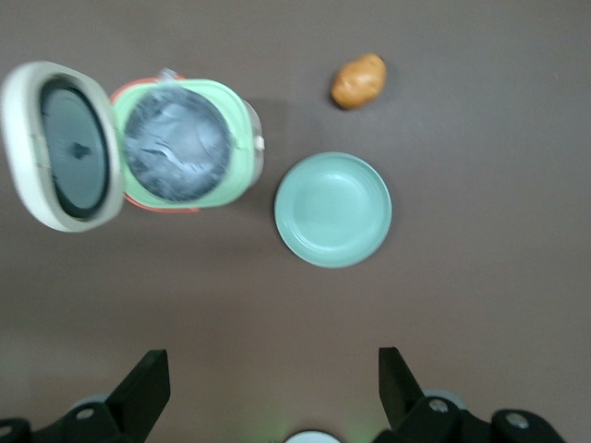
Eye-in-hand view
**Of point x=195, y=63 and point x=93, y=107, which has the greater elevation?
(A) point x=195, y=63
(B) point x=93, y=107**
B

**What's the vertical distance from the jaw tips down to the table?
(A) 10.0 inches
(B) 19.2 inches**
B

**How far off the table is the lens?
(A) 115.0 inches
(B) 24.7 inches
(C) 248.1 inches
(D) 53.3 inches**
B

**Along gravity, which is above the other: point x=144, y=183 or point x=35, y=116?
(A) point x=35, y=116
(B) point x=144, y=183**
A

